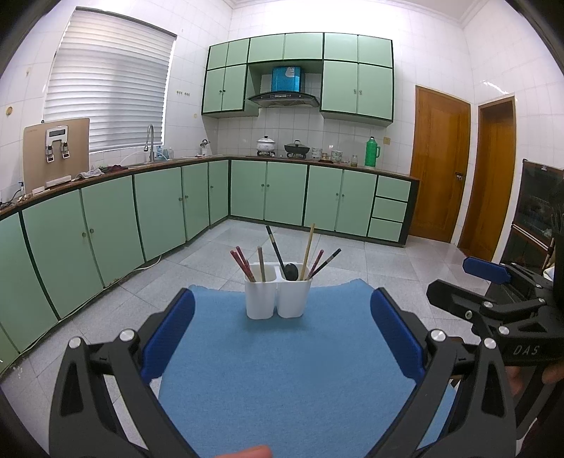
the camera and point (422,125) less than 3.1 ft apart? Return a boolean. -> False
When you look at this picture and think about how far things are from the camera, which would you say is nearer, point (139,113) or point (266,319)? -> Point (266,319)
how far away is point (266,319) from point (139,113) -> About 7.2 ft
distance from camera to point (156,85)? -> About 5.2 ft
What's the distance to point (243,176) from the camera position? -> About 8.1 ft
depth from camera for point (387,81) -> About 5.6 ft
